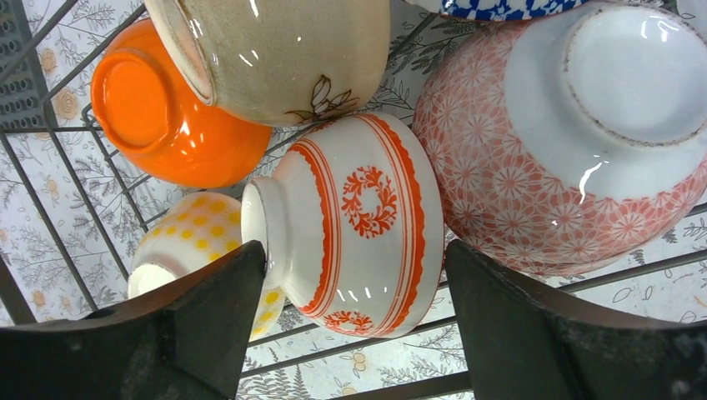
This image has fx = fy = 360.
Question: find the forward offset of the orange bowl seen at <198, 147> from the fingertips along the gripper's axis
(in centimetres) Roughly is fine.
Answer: 8

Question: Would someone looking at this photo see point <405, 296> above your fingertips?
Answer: no

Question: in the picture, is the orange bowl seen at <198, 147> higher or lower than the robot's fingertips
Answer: higher

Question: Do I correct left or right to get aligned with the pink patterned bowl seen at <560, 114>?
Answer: right

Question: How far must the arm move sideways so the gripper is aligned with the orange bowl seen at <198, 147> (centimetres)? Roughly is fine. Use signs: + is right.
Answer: -9

